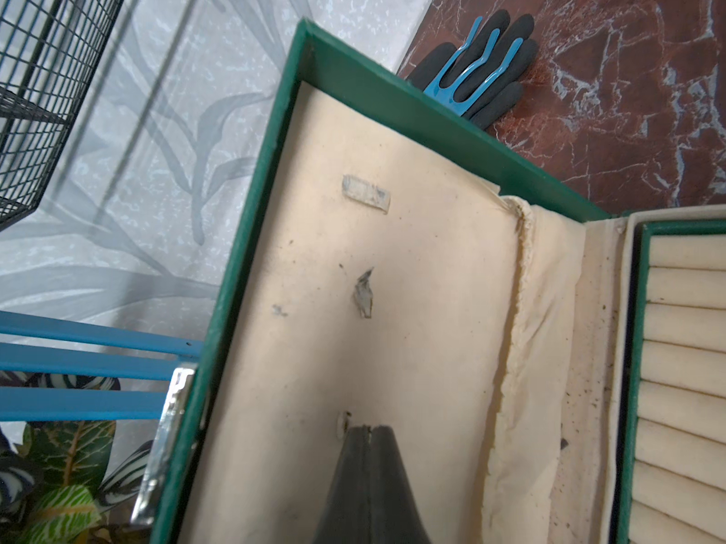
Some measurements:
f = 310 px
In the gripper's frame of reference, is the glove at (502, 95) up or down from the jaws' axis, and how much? Up 9.6 centimetres.
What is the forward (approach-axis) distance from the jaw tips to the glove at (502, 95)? 25.1 centimetres.
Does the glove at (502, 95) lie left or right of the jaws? Right.
